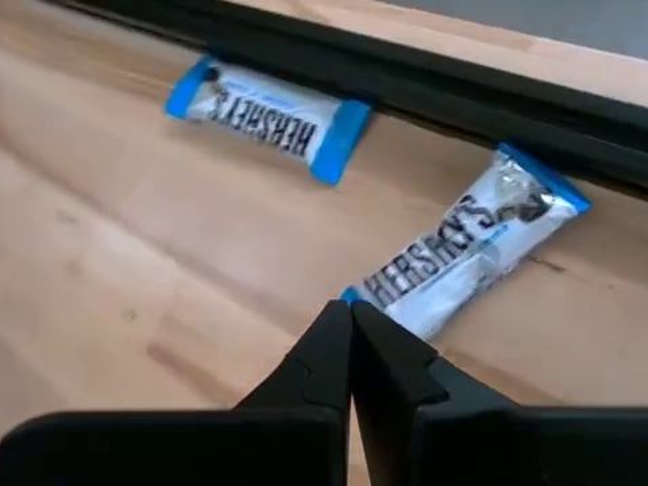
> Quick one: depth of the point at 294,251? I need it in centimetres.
Close to 18.0 centimetres.
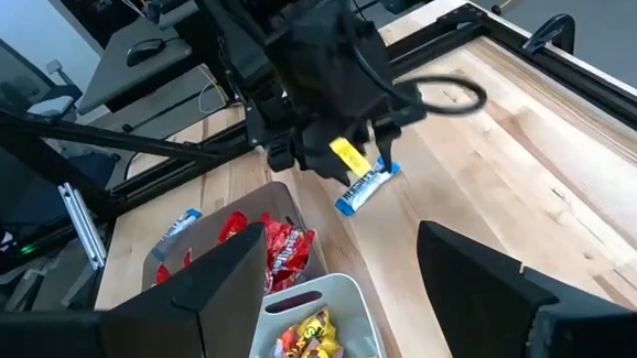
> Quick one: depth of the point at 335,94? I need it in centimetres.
Close to 28.8 centimetres.
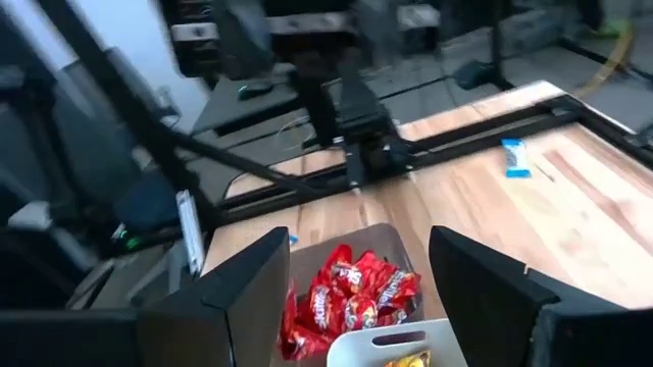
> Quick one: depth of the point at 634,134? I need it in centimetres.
Close to 48.8 centimetres.
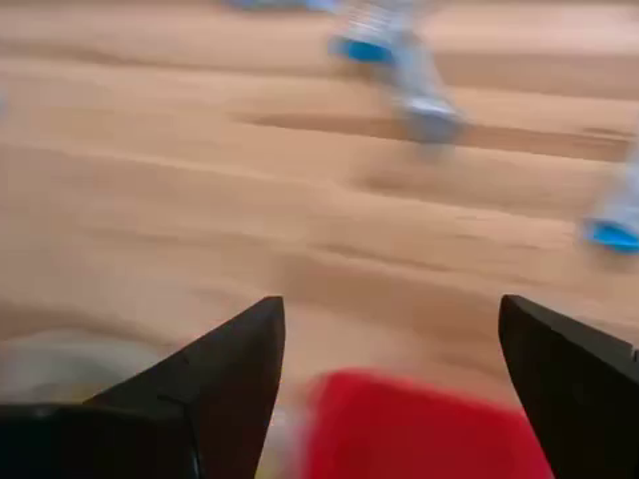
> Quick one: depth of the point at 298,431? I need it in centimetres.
Close to 28.5 centimetres.
